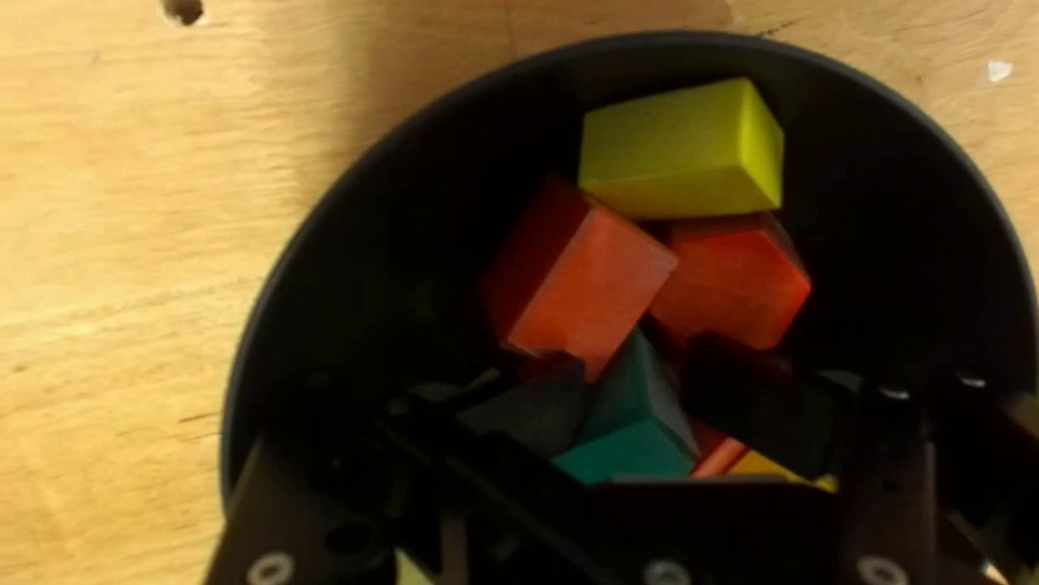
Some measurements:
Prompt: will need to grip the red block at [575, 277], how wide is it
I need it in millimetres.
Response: 40 millimetres.

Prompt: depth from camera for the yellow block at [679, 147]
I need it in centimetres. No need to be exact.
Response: 12 centimetres.

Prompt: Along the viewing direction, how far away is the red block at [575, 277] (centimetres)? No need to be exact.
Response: 14 centimetres.

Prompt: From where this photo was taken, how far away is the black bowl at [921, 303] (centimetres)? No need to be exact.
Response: 13 centimetres.

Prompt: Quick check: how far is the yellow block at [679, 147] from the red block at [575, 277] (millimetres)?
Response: 38 millimetres.

